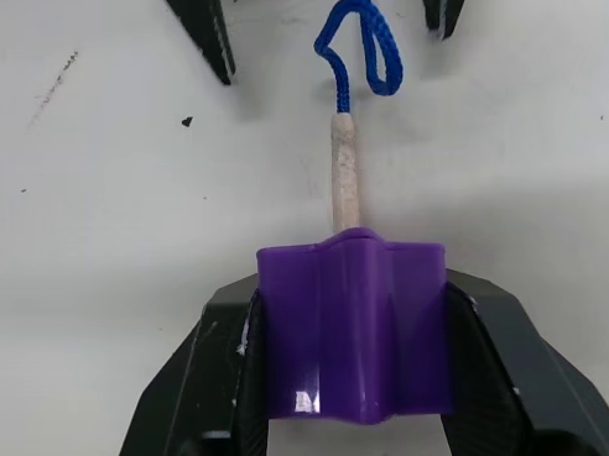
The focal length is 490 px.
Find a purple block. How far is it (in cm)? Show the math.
Pixel: (354, 299)
Edges: (349, 230), (359, 422)
Size in pixels = sqrt((359 - 349)**2 + (422 - 230)**2) = 192 px
Actual size ~ 2.9 cm
Distance = focal length * actual size / size in pixels = 490 * 2.9 / 192 = 7.4 cm
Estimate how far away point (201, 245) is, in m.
0.10
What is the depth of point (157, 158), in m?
0.11
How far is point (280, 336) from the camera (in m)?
0.08
